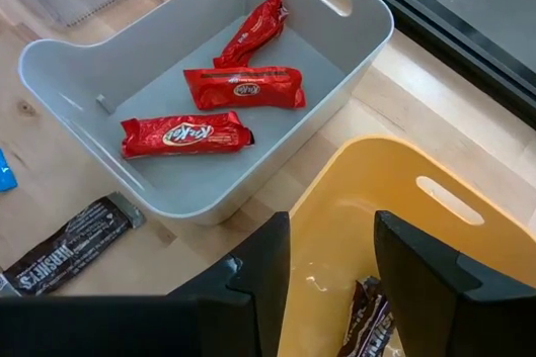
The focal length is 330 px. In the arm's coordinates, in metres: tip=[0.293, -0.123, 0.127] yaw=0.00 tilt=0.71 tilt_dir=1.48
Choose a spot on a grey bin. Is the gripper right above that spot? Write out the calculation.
Grey bin: at (107, 68)
Going straight down, the gripper lands at: (309, 262)
Error right in the picture ~ -0.141 m
Error up in the picture ~ 0.122 m
Picture right, in the arm's axes = (cos(yaw), sin(yaw)) = (cos(0.00), sin(0.00)) = (1.000, 0.000)
Picture up, in the arm's axes = (-sin(yaw), cos(yaw)) = (0.000, 1.000)
Move = error right * picture right + error up * picture up = -0.141 * (1.000, 0.000) + 0.122 * (0.000, 1.000) = (-0.141, 0.122) m
New position = tip + move = (0.293, -0.123) + (-0.141, 0.122) = (0.152, -0.001) m
Length of the move = sqrt((-0.141)**2 + 0.122**2) = 0.186 m
Lined up (within 0.02 m)? 0.186 >= 0.02, so no
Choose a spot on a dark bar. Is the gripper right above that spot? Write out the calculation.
Dark bar: at (364, 319)
Going straight down, the gripper lands at: (309, 262)
Error right in the picture ~ 0.033 m
Error up in the picture ~ -0.036 m
Picture right, in the arm's axes = (cos(yaw), sin(yaw)) = (cos(0.00), sin(0.00)) = (1.000, 0.000)
Picture up, in the arm's axes = (-sin(yaw), cos(yaw)) = (0.000, 1.000)
Move = error right * picture right + error up * picture up = 0.033 * (1.000, 0.000) + (-0.036) * (0.000, 1.000) = (0.033, -0.036) m
New position = tip + move = (0.293, -0.123) + (0.033, -0.036) = (0.326, -0.159) m
Length of the move = sqrt(0.033**2 + (-0.036)**2) = 0.049 m
Lined up (within 0.02 m)? 0.049 >= 0.02, so no
